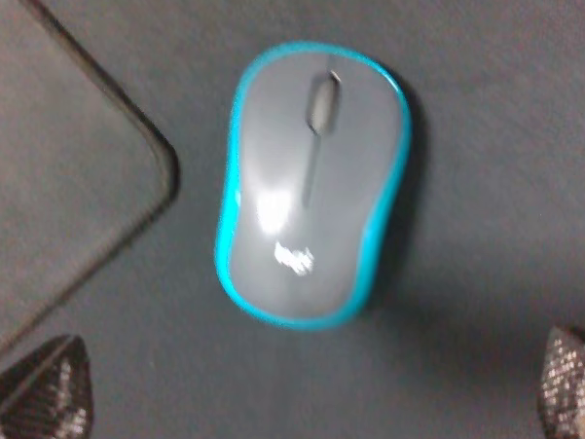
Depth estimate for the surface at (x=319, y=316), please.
Approx. 20.5 cm.
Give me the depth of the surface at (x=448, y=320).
Approx. 23.1 cm.
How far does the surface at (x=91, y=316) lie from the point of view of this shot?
Approx. 23.9 cm.
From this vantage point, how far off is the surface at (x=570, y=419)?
Approx. 11.7 cm.
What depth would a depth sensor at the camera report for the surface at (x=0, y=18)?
Approx. 22.0 cm.
